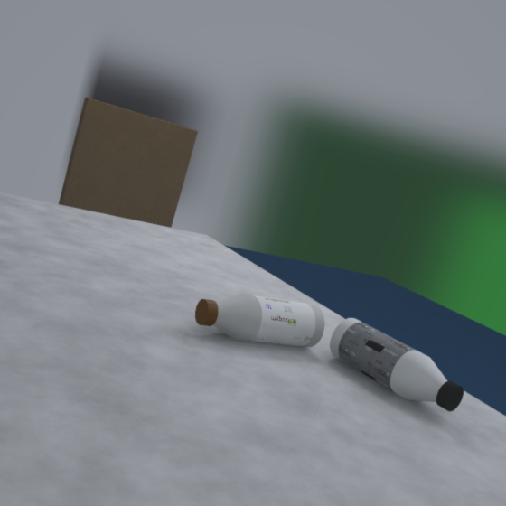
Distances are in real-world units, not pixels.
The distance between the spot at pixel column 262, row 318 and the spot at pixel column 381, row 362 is 0.145 m.
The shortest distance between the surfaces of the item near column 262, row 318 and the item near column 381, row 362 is 0.011 m.
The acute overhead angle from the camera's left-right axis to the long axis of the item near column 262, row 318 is 31 degrees.
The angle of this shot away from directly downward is 81 degrees.
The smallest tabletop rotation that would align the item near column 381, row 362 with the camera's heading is 42 degrees.
